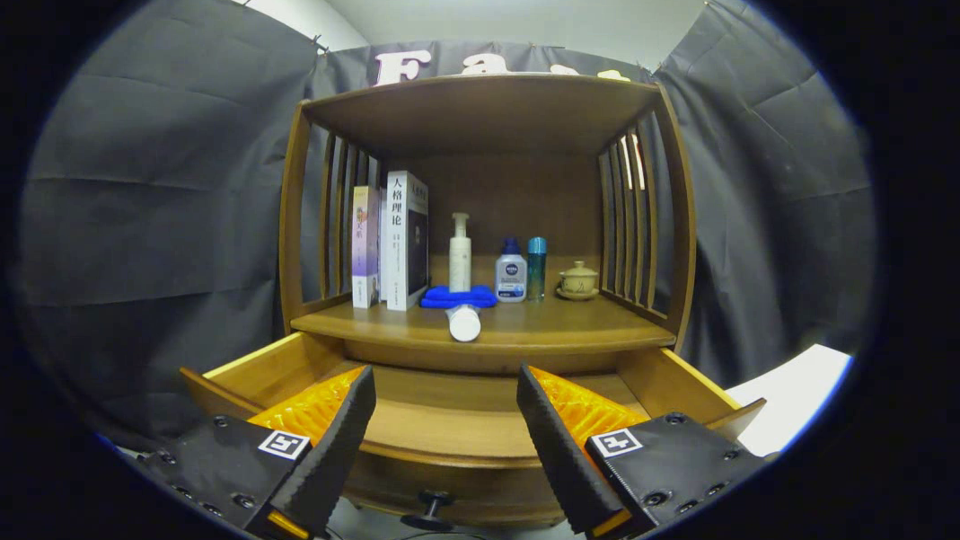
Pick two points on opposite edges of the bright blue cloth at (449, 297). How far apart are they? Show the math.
Physical size ≈ 13.1 cm
Edge pixels: (422, 297), (496, 297)
Apparent size = 496 - 422 = 74 px
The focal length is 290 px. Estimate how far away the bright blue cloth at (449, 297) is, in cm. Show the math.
Distance from the camera = focal length · physical size / apparent size = 290 · 13.1 / 74 = 51.3 cm
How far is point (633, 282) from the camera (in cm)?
44.8
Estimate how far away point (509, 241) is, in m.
0.554
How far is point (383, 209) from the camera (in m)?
0.527
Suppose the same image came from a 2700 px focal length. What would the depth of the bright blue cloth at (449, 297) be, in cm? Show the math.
Distance from the camera = focal length · physical size / apparent size = 2700 · 13.1 / 74 = 478.0 cm
